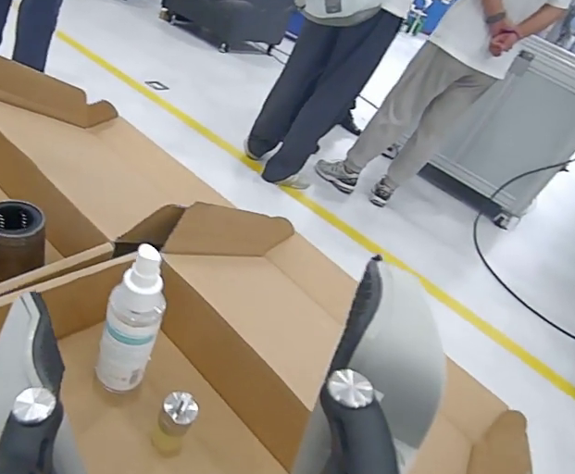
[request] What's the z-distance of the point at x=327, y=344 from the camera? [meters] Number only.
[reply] 0.44
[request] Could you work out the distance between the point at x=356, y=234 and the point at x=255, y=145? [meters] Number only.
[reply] 0.63
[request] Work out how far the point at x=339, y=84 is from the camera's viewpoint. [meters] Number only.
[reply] 1.78
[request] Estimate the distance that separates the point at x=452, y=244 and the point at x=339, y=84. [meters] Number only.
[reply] 0.93
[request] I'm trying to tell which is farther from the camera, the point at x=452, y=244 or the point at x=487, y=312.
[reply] point at x=452, y=244
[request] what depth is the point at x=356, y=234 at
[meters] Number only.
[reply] 1.95
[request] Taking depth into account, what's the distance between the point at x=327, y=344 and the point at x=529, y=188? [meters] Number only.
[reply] 2.24
